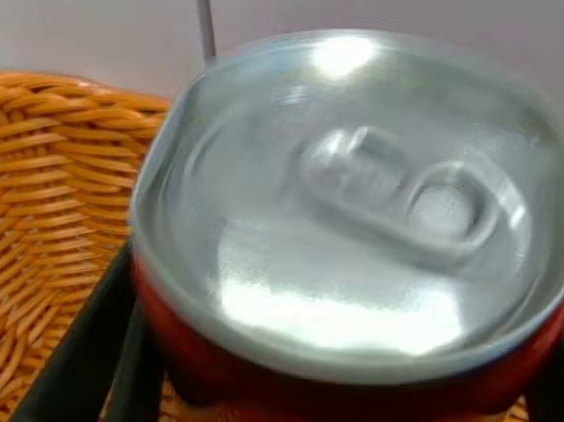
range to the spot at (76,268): 23.6cm
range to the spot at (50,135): 20.9cm
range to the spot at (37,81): 20.5cm
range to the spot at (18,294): 22.6cm
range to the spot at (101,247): 23.4cm
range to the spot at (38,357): 23.2cm
